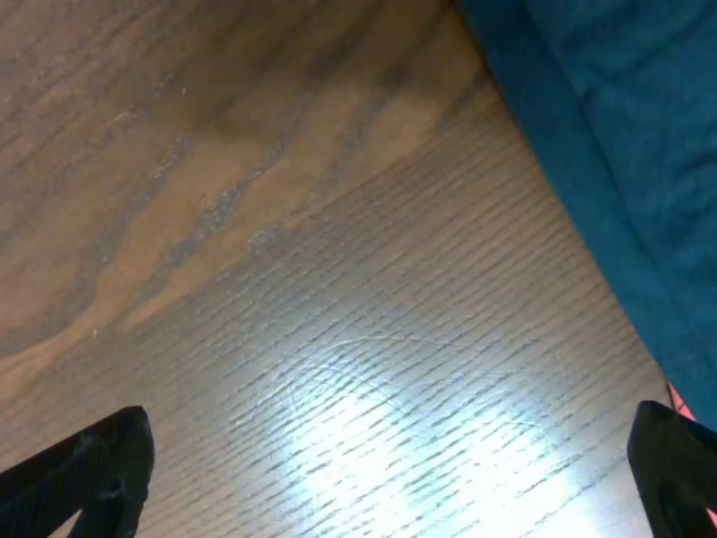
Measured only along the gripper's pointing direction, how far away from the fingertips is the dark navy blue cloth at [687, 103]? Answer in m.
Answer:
0.097
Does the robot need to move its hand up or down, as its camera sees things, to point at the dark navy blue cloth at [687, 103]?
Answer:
up
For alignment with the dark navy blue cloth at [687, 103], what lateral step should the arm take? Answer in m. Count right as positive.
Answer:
+0.099
